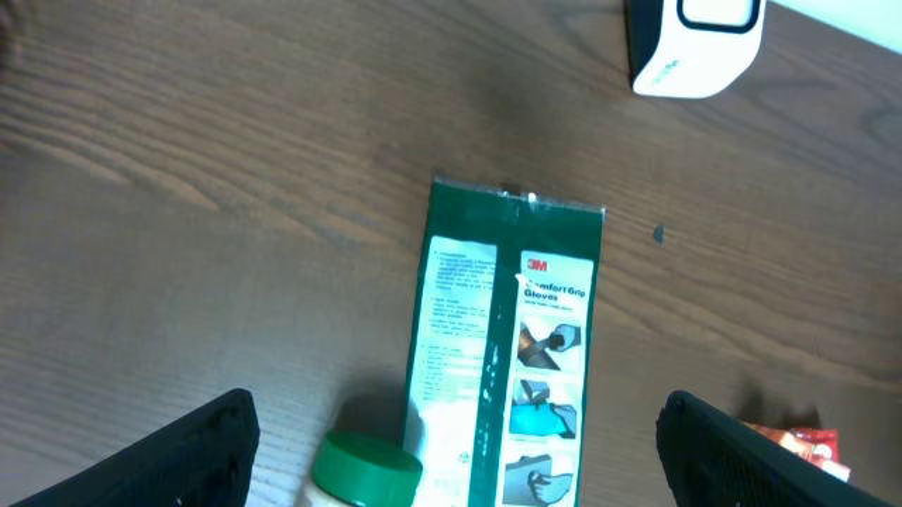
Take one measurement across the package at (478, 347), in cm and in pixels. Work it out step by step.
Actual size ~ 13.6 cm
Edge pixels: (412, 341), (588, 358)
Apparent size = sqrt((588 - 412)**2 + (358 - 341)**2) = 177 px
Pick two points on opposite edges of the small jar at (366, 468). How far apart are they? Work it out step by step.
Actual size ~ 6.5 cm
Edge pixels: (312, 468), (422, 468)
Apparent size = 422 - 312 = 110 px
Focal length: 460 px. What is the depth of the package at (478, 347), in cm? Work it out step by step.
Depth = focal length * actual size / apparent size = 460 * 13.6 / 177 = 35.3 cm
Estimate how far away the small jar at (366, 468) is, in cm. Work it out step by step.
Depth = focal length * actual size / apparent size = 460 * 6.5 / 110 = 27.2 cm
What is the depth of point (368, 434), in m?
0.320
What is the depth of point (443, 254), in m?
0.345
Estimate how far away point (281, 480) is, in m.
0.305
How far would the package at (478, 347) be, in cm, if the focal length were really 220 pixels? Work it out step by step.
Depth = focal length * actual size / apparent size = 220 * 13.6 / 177 = 16.9 cm
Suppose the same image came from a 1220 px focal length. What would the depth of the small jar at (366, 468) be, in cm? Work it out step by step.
Depth = focal length * actual size / apparent size = 1220 * 6.5 / 110 = 72.1 cm
